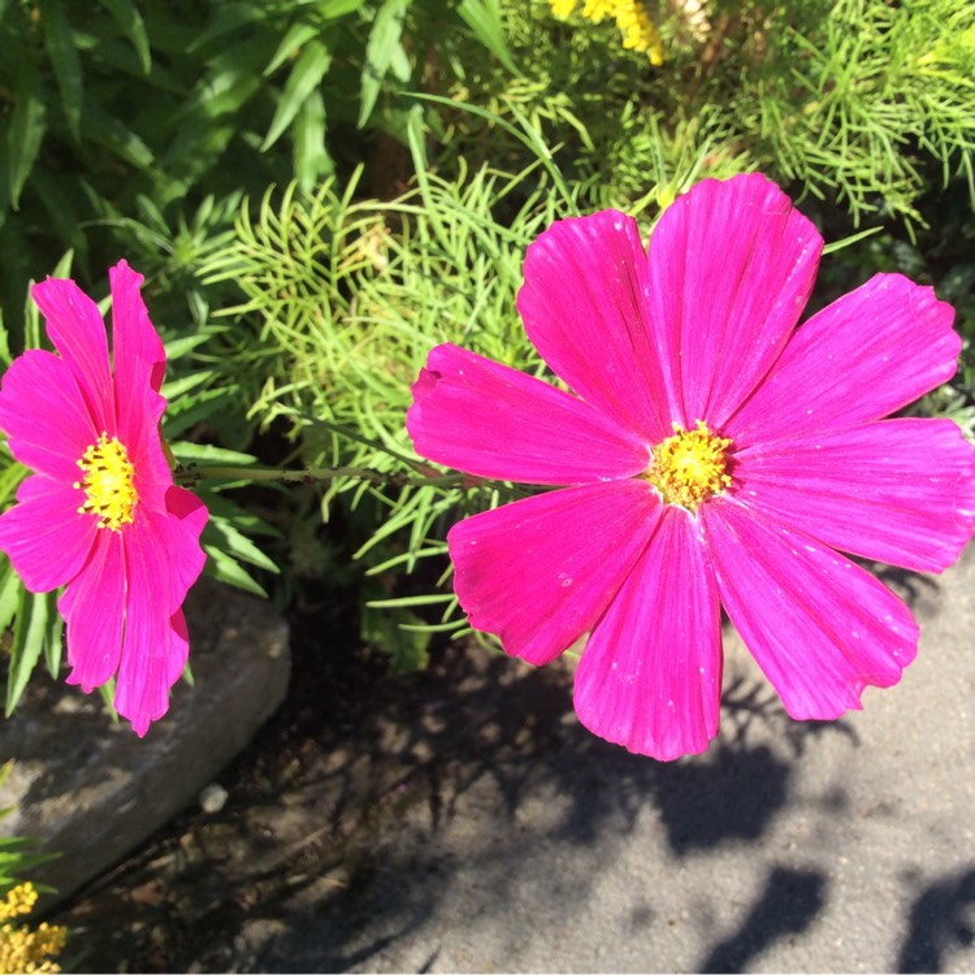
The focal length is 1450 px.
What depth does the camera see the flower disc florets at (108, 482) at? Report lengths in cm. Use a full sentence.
Measured from the camera, the flower disc florets at (108, 482) is 22.1 cm away.

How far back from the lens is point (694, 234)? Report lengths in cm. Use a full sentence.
The camera is separated from point (694, 234) by 20.4 cm.

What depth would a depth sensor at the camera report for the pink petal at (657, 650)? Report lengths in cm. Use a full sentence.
The distance between the lens and the pink petal at (657, 650) is 20.4 cm.

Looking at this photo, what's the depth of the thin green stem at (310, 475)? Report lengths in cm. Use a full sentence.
The distance from the camera to the thin green stem at (310, 475) is 20.0 cm.

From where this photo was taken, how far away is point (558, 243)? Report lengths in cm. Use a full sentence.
Point (558, 243) is at a depth of 20.0 cm.

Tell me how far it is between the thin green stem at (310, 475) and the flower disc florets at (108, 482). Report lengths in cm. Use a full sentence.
The distance from the thin green stem at (310, 475) to the flower disc florets at (108, 482) is 3.9 cm.

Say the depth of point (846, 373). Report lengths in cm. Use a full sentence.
Point (846, 373) has a depth from the camera of 20.9 cm.

